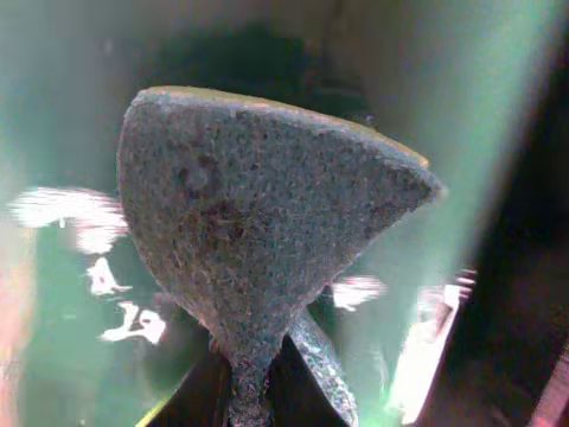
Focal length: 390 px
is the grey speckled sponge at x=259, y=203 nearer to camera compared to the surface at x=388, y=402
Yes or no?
yes
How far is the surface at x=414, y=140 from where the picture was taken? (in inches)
4.5 inches
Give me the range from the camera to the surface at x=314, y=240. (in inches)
2.9 inches
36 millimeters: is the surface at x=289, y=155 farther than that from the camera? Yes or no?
yes
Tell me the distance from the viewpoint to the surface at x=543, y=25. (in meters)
0.110 meters
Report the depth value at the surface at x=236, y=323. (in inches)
2.9 inches
